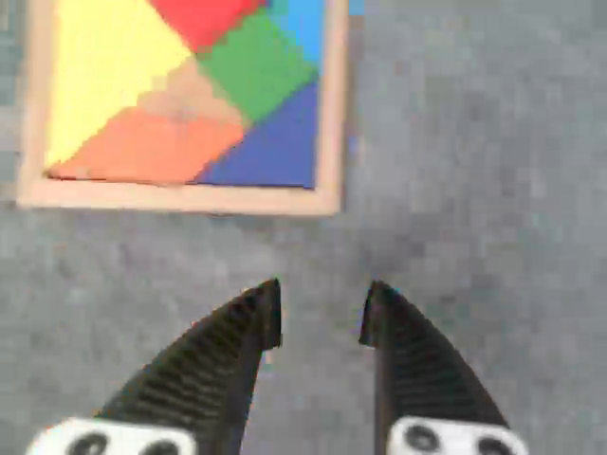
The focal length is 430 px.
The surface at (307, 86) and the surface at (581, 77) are 13.3 cm apart.
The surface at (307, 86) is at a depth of 17.7 cm.
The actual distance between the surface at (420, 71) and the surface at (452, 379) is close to 14.5 cm.
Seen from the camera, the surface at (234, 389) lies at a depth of 9.0 cm.
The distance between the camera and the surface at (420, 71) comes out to 19.2 cm.
